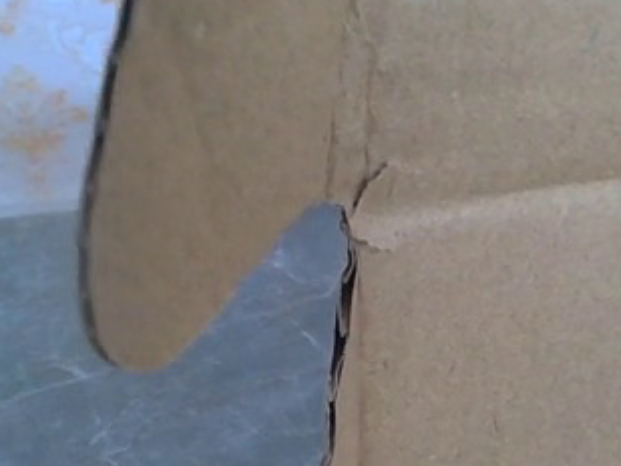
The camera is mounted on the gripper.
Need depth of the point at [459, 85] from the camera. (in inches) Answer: 4 inches
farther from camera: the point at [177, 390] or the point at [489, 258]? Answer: The point at [177, 390]
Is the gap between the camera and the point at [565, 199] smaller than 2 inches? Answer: Nope
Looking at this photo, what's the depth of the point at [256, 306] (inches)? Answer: 14 inches
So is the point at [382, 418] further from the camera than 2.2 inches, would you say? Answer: Yep
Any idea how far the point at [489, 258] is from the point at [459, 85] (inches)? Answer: 1 inch
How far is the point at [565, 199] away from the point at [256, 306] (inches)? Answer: 11 inches
